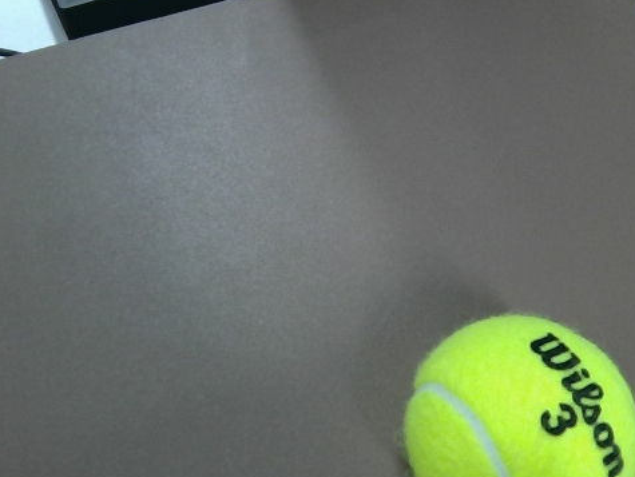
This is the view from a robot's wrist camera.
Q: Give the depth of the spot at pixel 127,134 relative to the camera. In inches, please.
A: It's 9.6 inches away.
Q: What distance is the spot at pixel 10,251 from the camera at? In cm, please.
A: I'd say 22.3 centimeters.
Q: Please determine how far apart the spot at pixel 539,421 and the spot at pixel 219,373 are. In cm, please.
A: Straight line: 10.7 centimeters.
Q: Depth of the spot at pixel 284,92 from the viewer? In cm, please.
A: Roughly 25.9 centimeters.
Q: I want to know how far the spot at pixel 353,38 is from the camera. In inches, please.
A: That's 10.8 inches.
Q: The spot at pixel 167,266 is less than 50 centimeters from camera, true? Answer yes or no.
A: Yes
